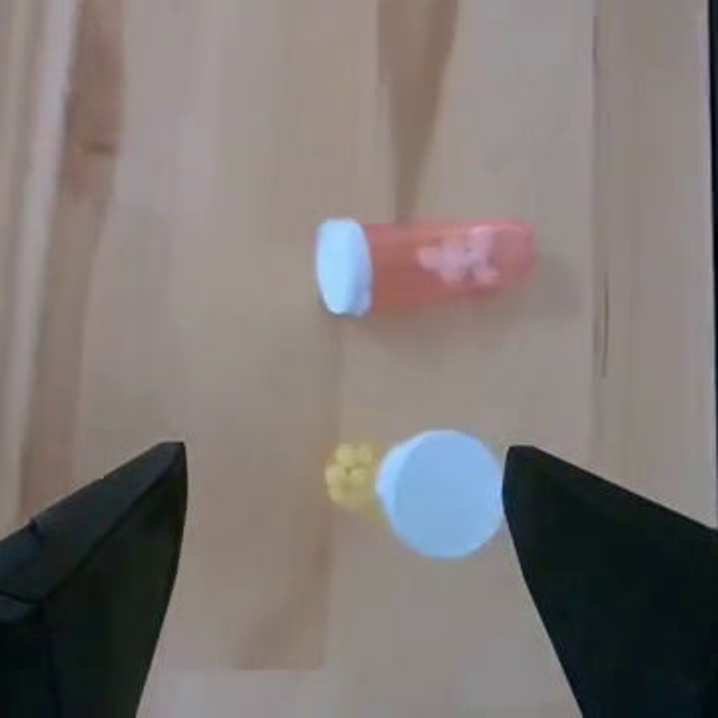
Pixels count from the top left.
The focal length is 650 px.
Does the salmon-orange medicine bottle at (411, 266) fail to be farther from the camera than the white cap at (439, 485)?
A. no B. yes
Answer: A
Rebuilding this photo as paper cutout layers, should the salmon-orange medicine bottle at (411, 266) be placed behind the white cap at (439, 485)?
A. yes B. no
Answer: A
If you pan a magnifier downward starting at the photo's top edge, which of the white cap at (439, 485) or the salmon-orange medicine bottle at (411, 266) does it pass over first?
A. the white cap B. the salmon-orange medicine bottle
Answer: B
